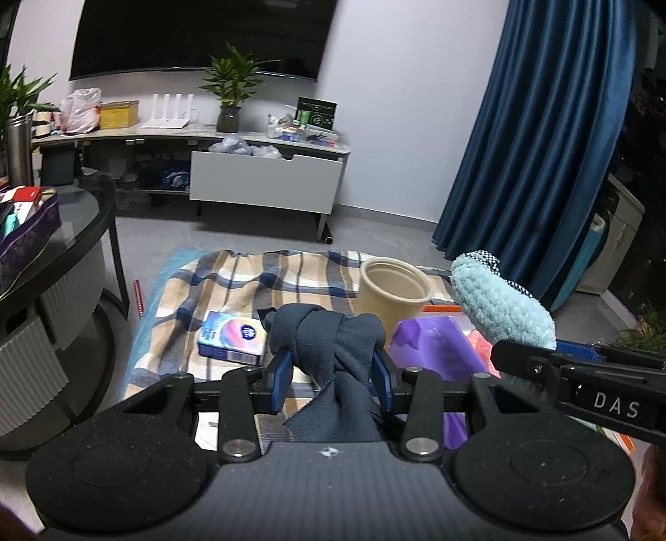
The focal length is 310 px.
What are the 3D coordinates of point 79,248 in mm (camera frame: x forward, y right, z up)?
(368, -402, 55)

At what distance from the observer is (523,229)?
1.101 metres

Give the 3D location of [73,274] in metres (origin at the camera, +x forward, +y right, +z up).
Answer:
(0.424, -0.480, 0.016)

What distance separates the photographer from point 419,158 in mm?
1675

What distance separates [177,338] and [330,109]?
140.4cm

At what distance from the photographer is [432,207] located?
187.8 cm

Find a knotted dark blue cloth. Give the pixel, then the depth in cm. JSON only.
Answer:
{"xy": [328, 333], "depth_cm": 14.8}

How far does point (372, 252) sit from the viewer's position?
5.043 ft

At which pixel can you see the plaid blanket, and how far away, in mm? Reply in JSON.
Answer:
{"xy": [233, 283], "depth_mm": 444}

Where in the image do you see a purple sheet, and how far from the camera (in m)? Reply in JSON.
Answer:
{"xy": [437, 345], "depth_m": 0.275}

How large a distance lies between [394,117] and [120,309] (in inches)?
62.12

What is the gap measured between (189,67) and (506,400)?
1697 millimetres

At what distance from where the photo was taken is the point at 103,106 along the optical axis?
1034 millimetres

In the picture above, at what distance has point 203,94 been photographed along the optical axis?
126.2 cm

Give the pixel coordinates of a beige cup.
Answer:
(393,291)

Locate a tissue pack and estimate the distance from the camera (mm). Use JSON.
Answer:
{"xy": [233, 337], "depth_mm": 327}

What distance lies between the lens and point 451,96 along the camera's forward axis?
1.444m

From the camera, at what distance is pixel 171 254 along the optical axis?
115.4 cm

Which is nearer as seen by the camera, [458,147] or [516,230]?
[516,230]

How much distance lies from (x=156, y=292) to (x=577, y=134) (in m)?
1.349

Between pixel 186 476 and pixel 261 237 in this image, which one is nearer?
pixel 186 476

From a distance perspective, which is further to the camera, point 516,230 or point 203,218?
point 203,218
